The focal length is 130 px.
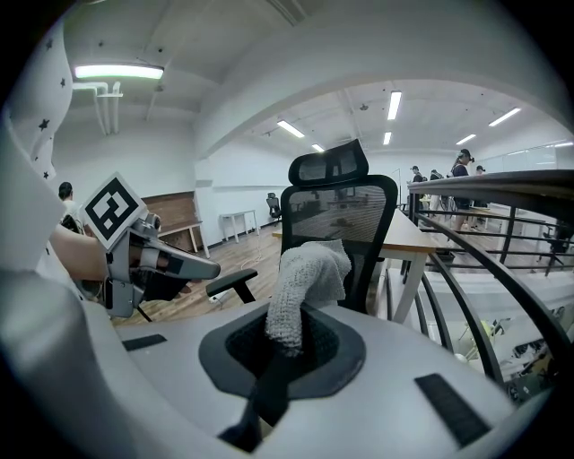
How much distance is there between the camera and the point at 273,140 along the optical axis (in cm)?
424.9

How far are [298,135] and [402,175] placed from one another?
4125 millimetres

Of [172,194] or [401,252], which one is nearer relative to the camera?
[401,252]

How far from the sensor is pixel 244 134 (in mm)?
3465

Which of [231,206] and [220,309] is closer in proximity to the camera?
[220,309]

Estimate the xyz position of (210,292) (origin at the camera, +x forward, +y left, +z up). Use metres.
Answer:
(0.470, 0.307, -0.246)

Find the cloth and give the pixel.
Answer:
(305,278)

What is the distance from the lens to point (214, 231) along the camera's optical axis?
3.123 m

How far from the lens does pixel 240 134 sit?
6.186 feet

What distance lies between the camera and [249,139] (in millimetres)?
3660

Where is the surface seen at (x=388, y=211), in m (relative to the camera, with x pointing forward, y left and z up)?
(0.360, -0.314, 0.062)

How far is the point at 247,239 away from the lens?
3.411 metres

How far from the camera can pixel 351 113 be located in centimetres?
301.3

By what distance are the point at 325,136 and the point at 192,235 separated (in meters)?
5.664

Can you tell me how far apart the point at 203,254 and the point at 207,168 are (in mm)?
1913

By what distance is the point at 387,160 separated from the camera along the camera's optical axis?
423.0 cm

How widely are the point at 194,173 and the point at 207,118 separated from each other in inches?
46.38

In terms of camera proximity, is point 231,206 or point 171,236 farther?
point 231,206
